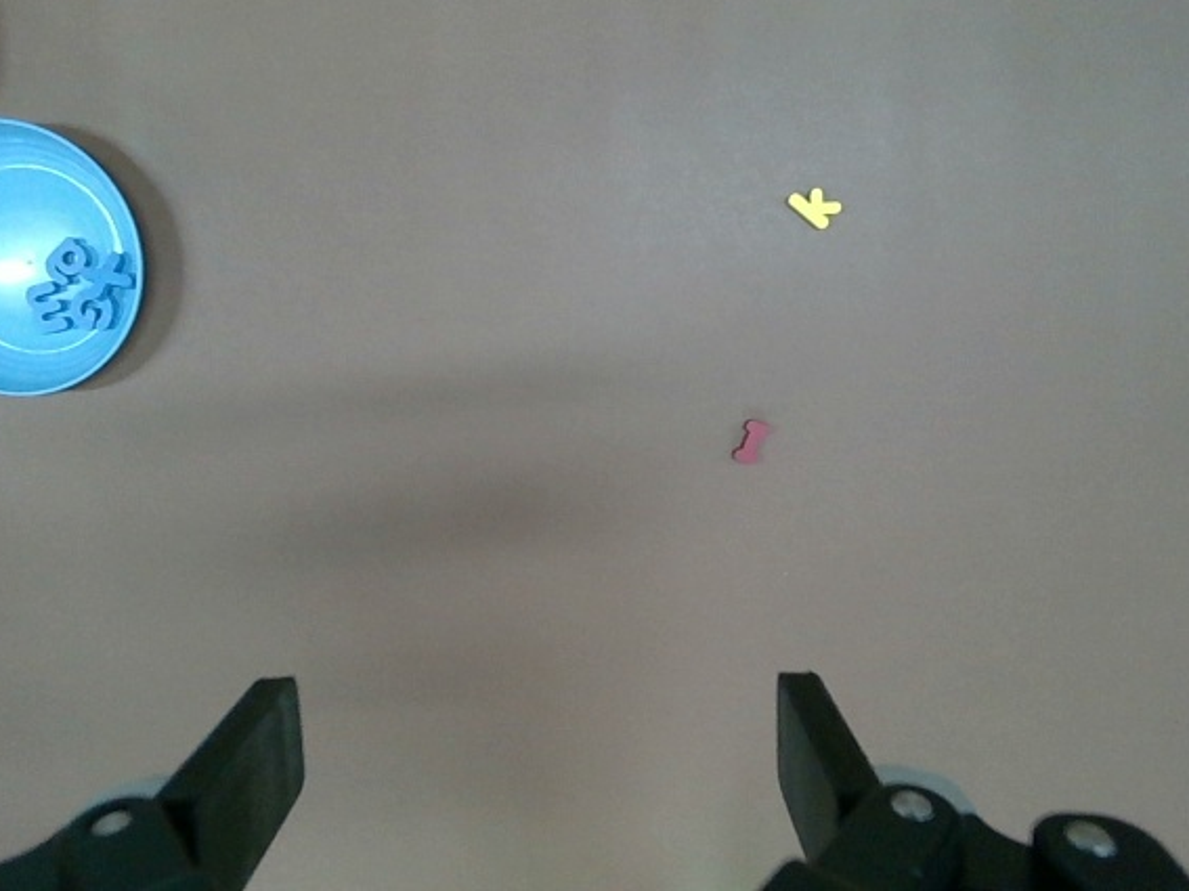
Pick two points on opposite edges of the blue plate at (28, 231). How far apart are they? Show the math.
Real span ~ 19.5 cm
Edge pixels: (30, 124), (30, 395)
Span in the image = 395 - 124 = 271 px
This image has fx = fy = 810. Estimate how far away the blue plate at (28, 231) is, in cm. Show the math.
Distance from the camera = focal length * real span / span in the image = 810 * 19.5 / 271 = 58.3 cm
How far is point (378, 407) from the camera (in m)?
0.611
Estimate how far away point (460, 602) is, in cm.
63.3
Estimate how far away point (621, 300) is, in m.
0.592
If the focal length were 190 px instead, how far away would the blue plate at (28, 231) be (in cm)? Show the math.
Distance from the camera = focal length * real span / span in the image = 190 * 19.5 / 271 = 13.7 cm
